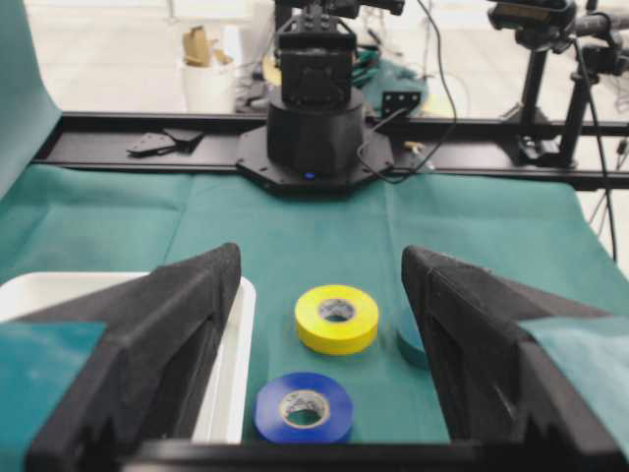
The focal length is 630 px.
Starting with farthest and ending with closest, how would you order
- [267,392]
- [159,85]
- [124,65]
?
[124,65]
[159,85]
[267,392]

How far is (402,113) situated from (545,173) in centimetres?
22.7

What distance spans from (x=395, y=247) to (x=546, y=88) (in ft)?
1.51

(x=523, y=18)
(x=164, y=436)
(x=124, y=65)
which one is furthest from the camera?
(x=124, y=65)

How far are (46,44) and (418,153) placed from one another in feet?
10.76

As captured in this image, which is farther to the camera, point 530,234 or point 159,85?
point 159,85

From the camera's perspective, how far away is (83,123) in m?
0.94

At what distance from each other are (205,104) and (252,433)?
873mm

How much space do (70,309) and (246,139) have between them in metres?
0.78

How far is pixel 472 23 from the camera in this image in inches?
138.93

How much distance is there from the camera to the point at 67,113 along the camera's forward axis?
3.093ft

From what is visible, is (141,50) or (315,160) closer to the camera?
(315,160)

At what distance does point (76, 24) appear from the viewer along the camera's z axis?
396.7cm

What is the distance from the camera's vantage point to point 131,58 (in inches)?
131.73

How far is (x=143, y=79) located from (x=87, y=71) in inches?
13.13

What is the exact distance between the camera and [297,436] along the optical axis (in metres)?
0.44

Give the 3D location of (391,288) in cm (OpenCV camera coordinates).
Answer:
(8.6, 5.5, 61.6)

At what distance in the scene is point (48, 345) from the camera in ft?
0.31

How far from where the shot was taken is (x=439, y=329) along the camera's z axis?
0.14m

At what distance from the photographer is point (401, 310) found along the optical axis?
58.6cm

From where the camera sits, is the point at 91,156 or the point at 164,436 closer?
the point at 164,436

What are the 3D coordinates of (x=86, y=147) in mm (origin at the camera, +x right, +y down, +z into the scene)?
(-308, -120, 886)

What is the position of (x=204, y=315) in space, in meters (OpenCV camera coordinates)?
(-0.022, 0.018, 0.138)
